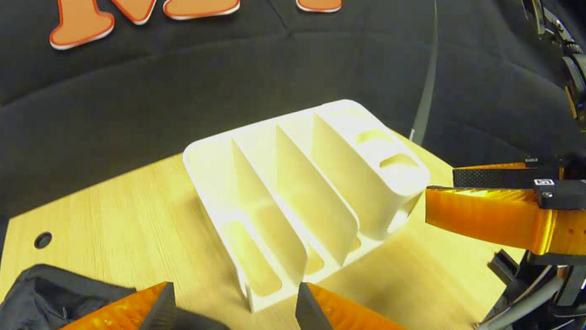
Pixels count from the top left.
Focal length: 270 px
Distance (pixel (189, 214), the pale wooden table at (130, 231)): 131mm
farther target (the white rack at (305, 194), pixel (370, 82)): Pixel (370, 82)
the black cloth wall at (164, 106) depth beyond the pale wooden table at (130, 231): 98mm
distance the black cloth wall at (164, 106) to the white rack at (305, 194): 388mm
pixel (403, 285) depth value: 396mm
distance from pixel (403, 285) to pixel (239, 236): 320mm
nearer of pixel (61, 14) and pixel (404, 225): Pixel (61, 14)
pixel (61, 14) to pixel (325, 328) straight line: 573mm
